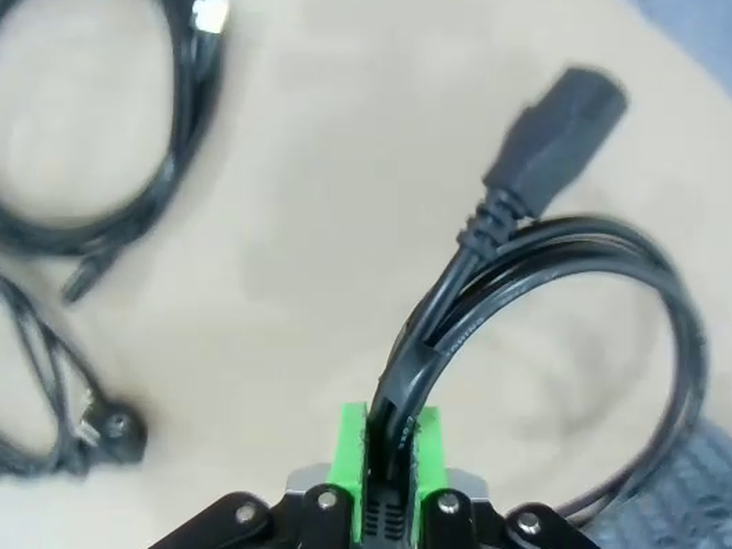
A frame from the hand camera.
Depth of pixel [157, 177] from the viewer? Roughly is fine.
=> Approximately 0.21 m
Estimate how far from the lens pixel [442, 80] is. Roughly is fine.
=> Approximately 0.20 m
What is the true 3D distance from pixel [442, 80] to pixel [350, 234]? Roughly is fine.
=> Approximately 0.08 m
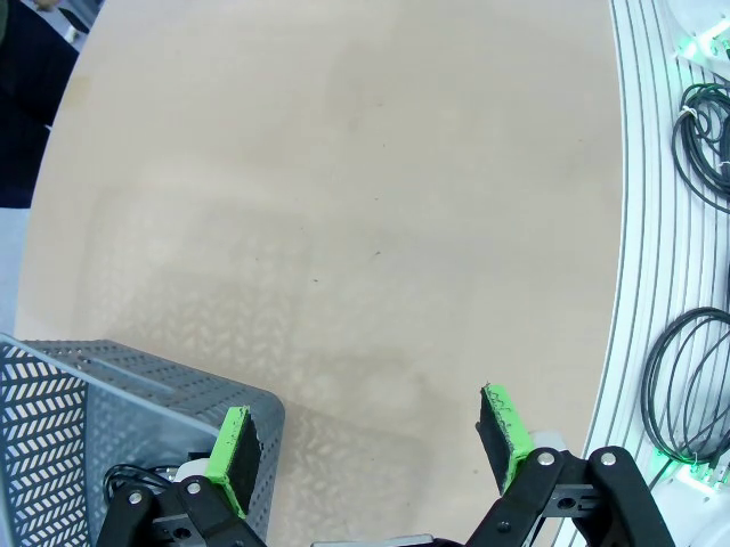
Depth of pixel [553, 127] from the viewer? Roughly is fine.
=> Approximately 0.33 m
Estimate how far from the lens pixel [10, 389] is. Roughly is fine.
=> Approximately 0.22 m
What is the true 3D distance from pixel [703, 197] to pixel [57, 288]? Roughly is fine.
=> Approximately 0.83 m
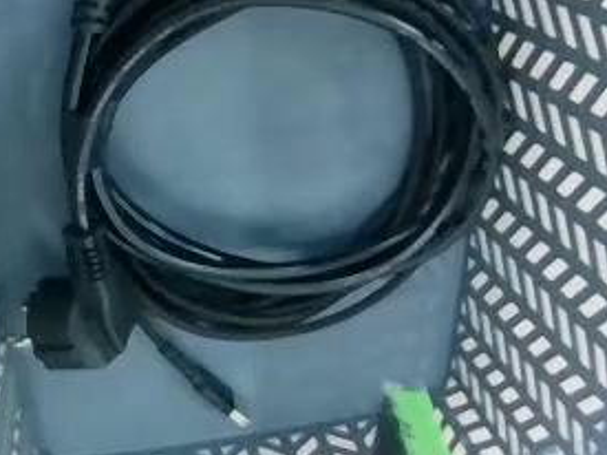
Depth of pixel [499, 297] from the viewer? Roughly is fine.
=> Approximately 0.33 m
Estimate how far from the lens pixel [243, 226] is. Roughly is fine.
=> Approximately 0.31 m
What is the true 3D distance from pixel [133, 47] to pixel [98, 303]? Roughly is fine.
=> Approximately 0.09 m
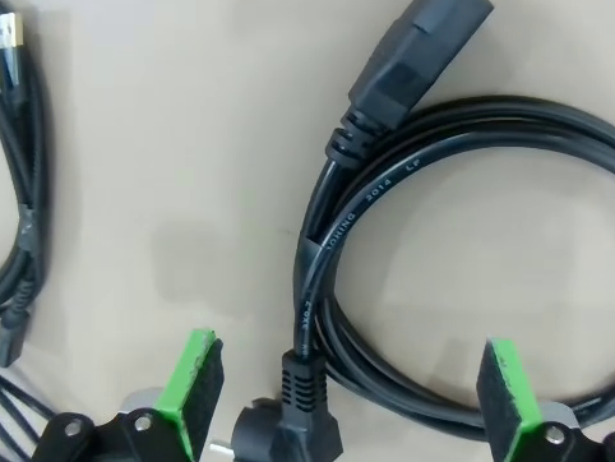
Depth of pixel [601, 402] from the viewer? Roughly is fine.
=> Approximately 0.16 m
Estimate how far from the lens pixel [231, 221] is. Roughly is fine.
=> Approximately 0.16 m
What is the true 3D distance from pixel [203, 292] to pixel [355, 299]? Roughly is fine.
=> Approximately 0.06 m
